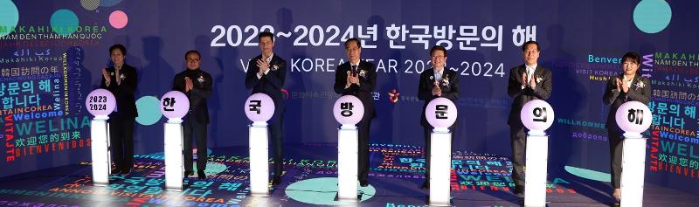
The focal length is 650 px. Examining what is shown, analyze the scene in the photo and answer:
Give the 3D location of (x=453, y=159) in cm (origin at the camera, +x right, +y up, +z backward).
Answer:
(124, -67, -771)

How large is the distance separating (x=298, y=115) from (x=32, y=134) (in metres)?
3.25

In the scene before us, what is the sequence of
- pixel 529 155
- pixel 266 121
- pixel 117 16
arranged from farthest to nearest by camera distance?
1. pixel 117 16
2. pixel 266 121
3. pixel 529 155

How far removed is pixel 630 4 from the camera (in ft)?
21.8

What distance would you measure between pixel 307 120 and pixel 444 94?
320 centimetres

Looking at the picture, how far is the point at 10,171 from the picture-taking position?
22.6ft

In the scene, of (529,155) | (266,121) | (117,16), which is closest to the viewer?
(529,155)

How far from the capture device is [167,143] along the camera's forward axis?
594 cm

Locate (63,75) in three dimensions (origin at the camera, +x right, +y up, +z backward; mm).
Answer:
(-3208, 313, -7262)

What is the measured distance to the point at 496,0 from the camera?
7777mm

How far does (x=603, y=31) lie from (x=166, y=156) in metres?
4.67

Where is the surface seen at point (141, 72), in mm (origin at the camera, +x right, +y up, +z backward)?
(-2550, 376, -7961)

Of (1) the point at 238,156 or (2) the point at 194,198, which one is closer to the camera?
(2) the point at 194,198

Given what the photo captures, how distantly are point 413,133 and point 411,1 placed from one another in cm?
173

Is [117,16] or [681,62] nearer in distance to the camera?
[681,62]

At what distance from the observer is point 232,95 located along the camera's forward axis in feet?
28.1

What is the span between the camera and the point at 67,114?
24.2 ft

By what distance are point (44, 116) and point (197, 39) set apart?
2.06 m

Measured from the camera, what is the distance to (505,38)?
777 centimetres

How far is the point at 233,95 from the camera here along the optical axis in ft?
28.1

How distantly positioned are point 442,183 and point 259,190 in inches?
65.1

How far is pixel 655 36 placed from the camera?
6387 mm
